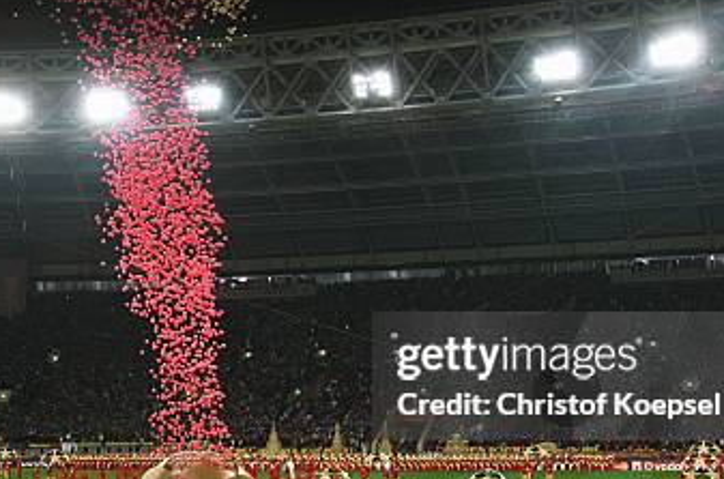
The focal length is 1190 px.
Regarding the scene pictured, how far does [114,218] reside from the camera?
223 feet

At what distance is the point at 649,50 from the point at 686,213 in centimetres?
1875

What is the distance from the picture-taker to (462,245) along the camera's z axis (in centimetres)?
6869

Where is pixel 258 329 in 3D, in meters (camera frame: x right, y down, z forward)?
(-6.47, 5.66, 74.32)

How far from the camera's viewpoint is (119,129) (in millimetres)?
52598

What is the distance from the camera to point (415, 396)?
66.5m

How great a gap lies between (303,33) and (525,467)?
22.5 m

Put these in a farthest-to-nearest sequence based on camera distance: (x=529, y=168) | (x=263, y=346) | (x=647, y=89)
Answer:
(x=263, y=346)
(x=529, y=168)
(x=647, y=89)

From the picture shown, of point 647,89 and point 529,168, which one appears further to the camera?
point 529,168

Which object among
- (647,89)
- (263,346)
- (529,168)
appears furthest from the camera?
(263,346)

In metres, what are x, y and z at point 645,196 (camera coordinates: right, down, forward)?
(14.61, -2.23, 63.18)

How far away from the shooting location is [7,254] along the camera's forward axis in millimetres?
70898

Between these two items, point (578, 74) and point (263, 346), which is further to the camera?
point (263, 346)

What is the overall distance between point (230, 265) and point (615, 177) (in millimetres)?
23201

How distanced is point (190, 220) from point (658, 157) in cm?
2681

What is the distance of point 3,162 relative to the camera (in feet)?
206

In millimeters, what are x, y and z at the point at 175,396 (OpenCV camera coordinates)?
(-11403, 9584, 71956)

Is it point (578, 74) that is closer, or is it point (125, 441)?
point (578, 74)

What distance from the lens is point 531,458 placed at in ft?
190

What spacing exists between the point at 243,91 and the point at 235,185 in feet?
38.0

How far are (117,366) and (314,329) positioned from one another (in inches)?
500

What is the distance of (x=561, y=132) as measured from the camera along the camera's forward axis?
192ft

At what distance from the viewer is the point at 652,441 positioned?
62657 millimetres
